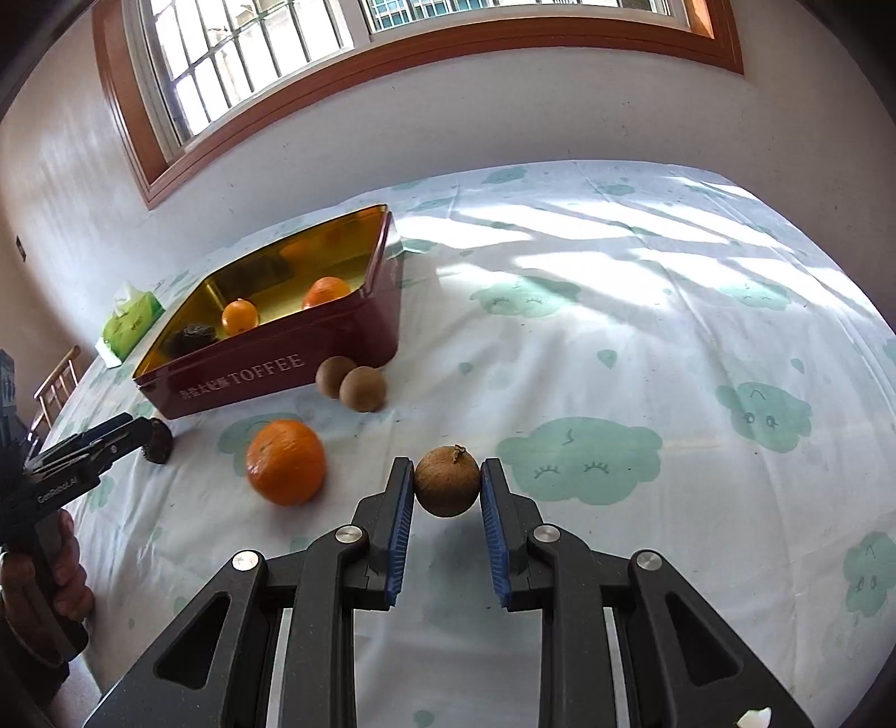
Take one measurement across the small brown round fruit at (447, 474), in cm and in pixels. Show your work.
True size ≈ 2.5 cm
Endpoints: (447, 446), (447, 517)
Size in the image = 517 - 446 = 71 px
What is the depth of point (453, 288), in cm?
24.6
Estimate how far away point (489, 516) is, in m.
0.10
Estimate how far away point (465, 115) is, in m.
0.49
